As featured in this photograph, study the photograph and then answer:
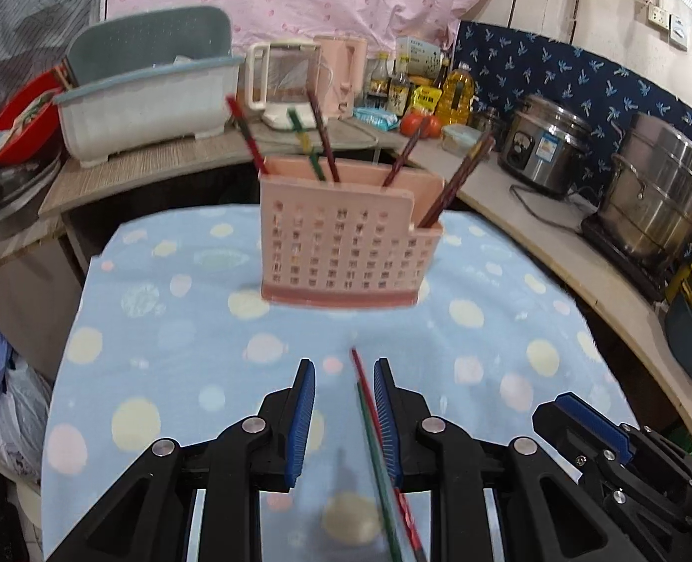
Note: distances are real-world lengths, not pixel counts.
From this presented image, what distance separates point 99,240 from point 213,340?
0.55 m

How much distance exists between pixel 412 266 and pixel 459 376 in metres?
0.13

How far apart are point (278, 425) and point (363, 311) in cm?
26.4

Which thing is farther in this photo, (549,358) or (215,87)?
(215,87)

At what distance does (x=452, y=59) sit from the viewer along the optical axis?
1015 mm

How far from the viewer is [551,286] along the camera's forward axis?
45.4cm

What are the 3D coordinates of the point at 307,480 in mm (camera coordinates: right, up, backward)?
(-29, -154, -198)

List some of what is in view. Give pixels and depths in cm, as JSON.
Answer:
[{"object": "dotted cloth", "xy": [155, 313], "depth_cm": 28.8}, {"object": "pink holder", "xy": [343, 253], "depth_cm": 29.4}]

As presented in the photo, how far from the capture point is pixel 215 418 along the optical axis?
8.75 inches

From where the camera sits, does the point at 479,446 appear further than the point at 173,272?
No

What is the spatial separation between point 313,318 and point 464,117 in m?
0.91

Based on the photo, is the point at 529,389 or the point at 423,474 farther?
the point at 529,389

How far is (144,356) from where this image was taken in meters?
0.25

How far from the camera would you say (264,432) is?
7.4 centimetres

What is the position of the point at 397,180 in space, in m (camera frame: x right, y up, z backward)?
(0.055, 0.107, -0.310)

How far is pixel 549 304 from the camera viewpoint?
408 millimetres

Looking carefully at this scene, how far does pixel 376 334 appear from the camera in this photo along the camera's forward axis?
32.0cm

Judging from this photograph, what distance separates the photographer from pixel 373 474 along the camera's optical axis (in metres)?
0.21
